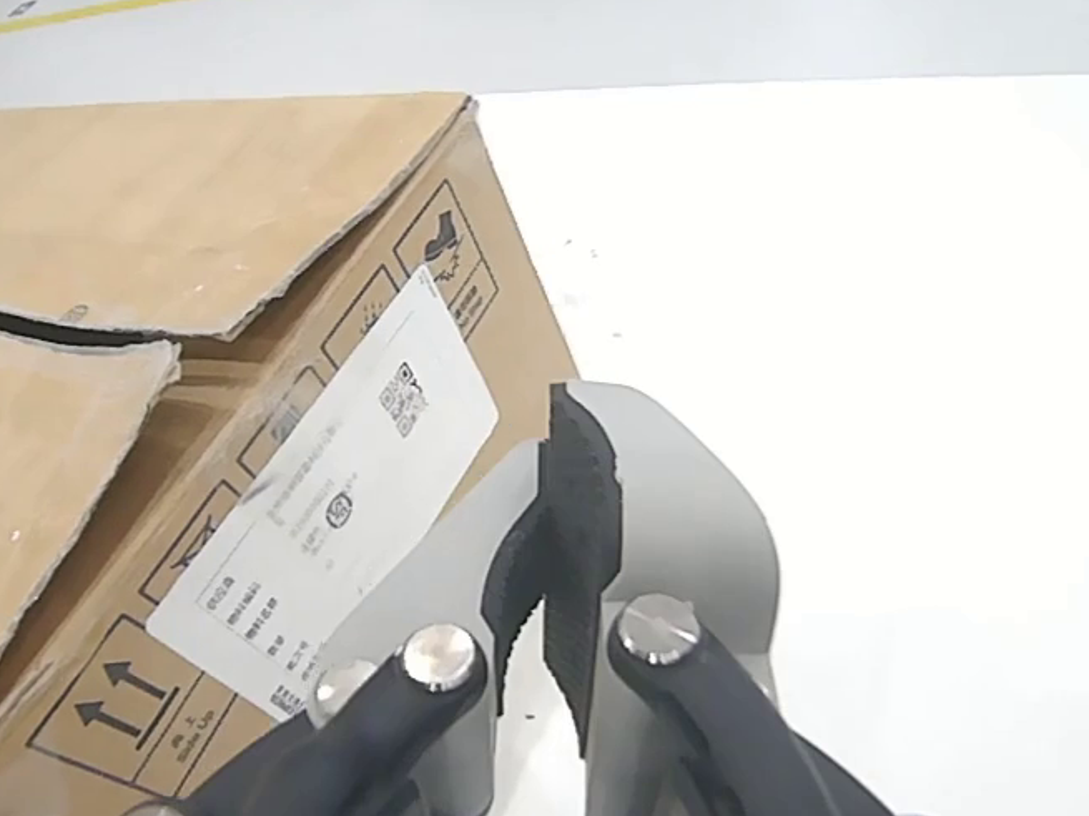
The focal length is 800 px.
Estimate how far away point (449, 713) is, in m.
0.080
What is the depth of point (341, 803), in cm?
7.1
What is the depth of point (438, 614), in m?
0.094
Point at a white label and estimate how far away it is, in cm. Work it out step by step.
Pixel: (378, 456)
Endpoints: (214, 676), (465, 343)
Size in the image = √((465 - 214)² + (676 - 343)²) = 417 px
True size ≈ 12.5 cm
Distance from the camera = focal length · true size / size in the image = 800 · 12.5 / 417 = 24.0 cm
